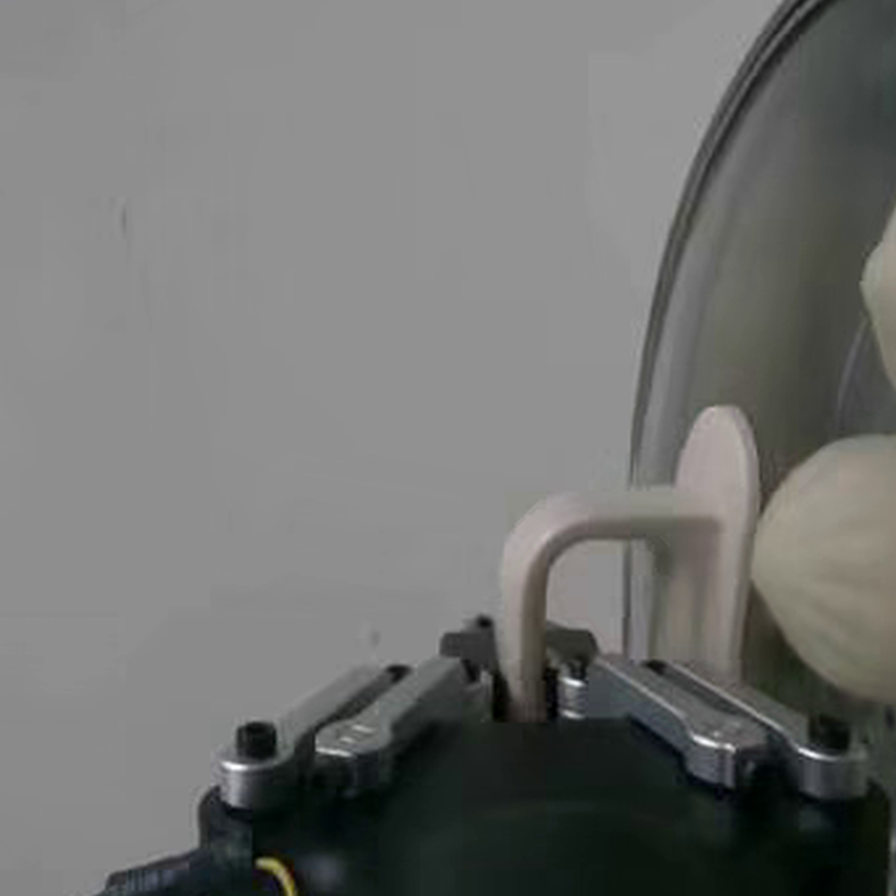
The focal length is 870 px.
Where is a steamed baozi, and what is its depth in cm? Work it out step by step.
Pixel: (873, 558)
Opposite edges: (872, 437), (872, 697)
Size in pixels = 697 - 437 = 260 px
Actual size ≈ 7.3 cm
Distance from the camera = focal length · actual size / size in pixels = 870 · 7.3 / 260 = 24.4 cm
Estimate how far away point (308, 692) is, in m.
0.484
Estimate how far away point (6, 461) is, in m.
0.468
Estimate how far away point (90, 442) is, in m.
0.469
